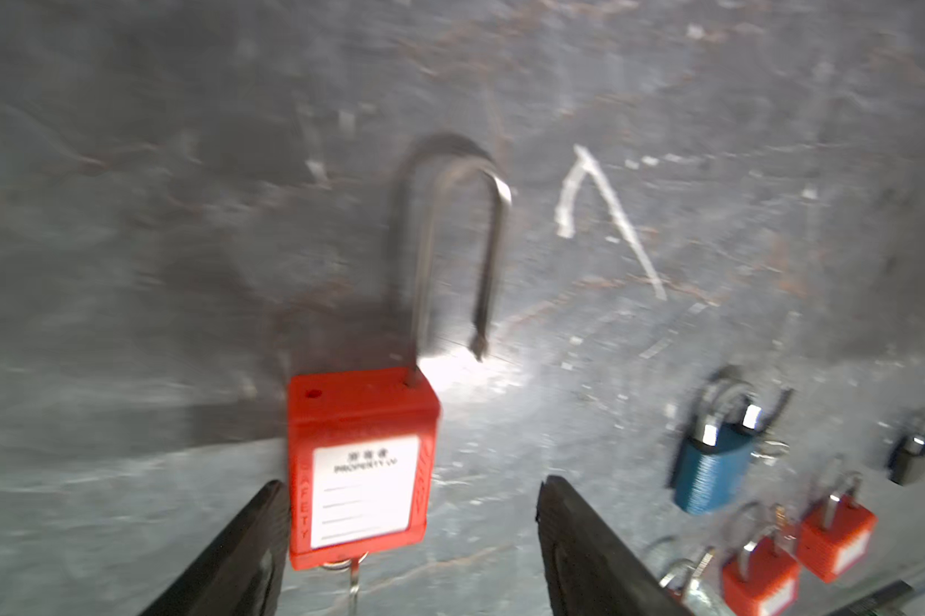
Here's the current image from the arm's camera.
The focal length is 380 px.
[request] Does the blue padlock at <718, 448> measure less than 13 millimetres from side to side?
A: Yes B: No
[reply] B
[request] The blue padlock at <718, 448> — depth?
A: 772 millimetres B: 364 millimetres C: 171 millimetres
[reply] C
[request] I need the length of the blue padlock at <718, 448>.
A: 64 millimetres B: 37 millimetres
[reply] A
